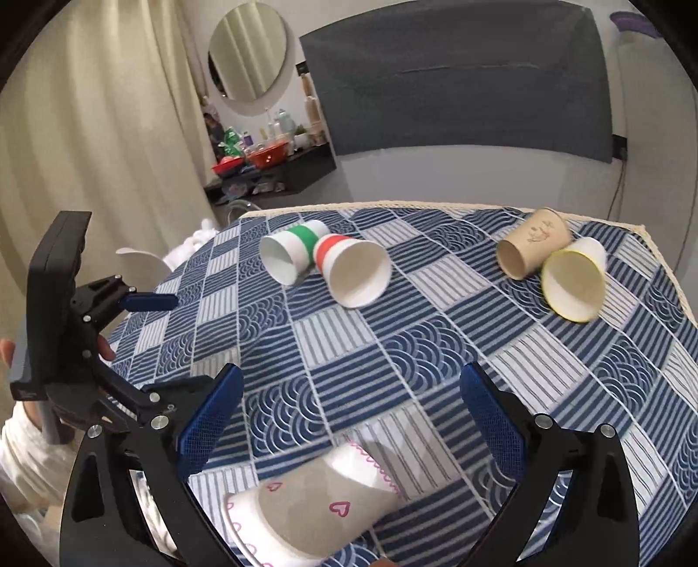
From the camera's point of view, is point column 541, row 360 or point column 198, row 228 farther away?
1: point column 198, row 228 2: point column 541, row 360
-> 1
Would point column 430, row 196 be farther from the viewpoint than point column 410, row 504?
1: No 2: Yes
-> 2
How far away does point column 566, row 349 sit from the point where this was shot?
1: 11 inches 2: 7 inches
-> 2
In this picture, how far from the camera is point column 421, row 194?
1: 20 inches 2: 41 inches
-> 2
Guess how far point column 416, row 131 is from the lens.
1: 73 inches 2: 34 inches
-> 2
